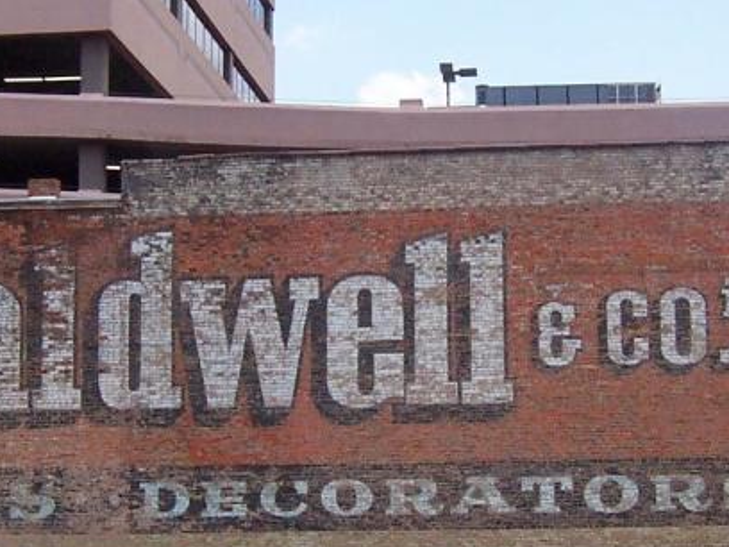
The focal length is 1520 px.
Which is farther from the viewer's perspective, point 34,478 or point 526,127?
point 526,127

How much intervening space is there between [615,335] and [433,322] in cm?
292

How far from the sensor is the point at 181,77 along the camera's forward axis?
153 feet

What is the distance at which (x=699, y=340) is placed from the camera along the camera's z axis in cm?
2382

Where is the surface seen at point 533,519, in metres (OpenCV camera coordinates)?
(2.65, 3.85, 23.67)

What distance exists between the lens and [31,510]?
24.8m

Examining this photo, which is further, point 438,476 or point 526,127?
point 526,127

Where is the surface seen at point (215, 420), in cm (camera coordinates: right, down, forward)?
(-240, 238, 2456)

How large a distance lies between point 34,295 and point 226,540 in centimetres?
517

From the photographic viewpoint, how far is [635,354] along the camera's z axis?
23.9 meters

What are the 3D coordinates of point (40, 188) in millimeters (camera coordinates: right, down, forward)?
(-5662, -1474, 26929)

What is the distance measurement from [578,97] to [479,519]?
23.4 m

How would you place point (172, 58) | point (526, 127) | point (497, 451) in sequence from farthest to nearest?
point (172, 58) → point (526, 127) → point (497, 451)

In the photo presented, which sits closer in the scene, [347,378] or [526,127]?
[347,378]

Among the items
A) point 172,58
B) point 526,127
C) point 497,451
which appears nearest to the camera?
point 497,451

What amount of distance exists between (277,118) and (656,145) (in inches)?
509

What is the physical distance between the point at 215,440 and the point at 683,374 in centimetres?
754

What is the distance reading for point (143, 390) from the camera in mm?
24798

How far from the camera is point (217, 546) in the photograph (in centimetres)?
2435

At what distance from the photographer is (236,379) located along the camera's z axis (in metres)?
24.7

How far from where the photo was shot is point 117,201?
25.5 meters

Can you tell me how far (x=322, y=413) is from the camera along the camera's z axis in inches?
960

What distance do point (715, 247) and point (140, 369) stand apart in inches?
373
